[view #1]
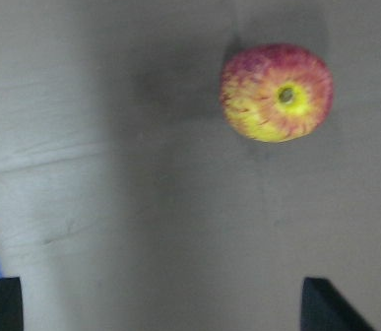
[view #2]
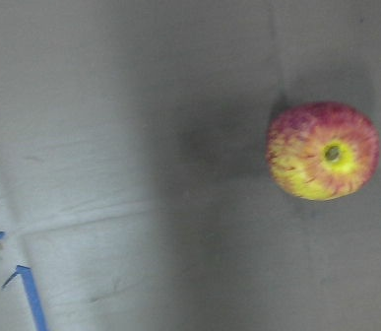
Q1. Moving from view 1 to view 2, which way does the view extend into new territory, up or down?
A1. Up.

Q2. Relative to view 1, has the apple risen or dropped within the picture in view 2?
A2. Dropped.

